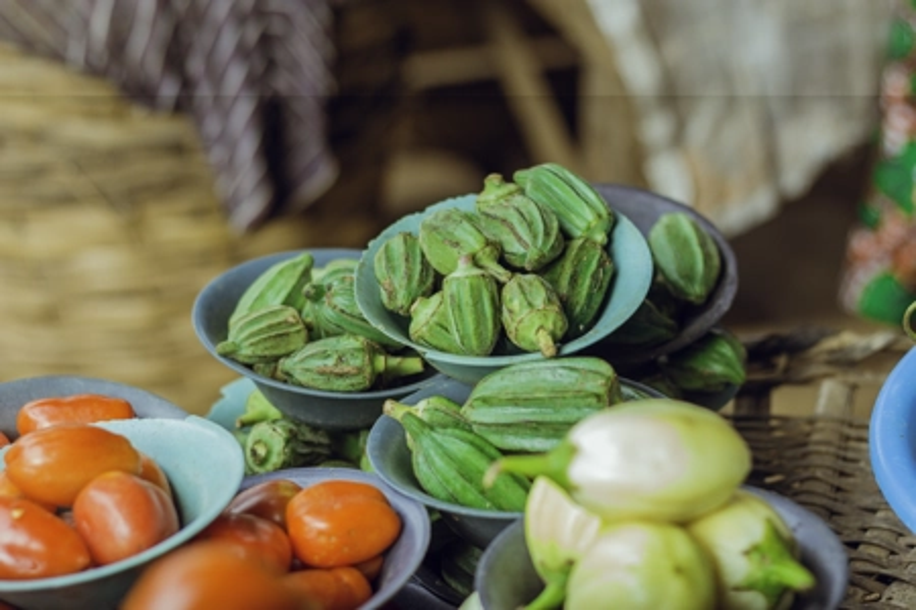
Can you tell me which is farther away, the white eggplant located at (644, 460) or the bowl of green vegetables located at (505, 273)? the bowl of green vegetables
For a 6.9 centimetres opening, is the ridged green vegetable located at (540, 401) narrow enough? yes
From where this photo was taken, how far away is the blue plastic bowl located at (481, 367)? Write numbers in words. seventy-six centimetres
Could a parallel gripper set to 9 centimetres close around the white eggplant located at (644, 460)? yes
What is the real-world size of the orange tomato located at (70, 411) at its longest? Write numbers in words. six centimetres
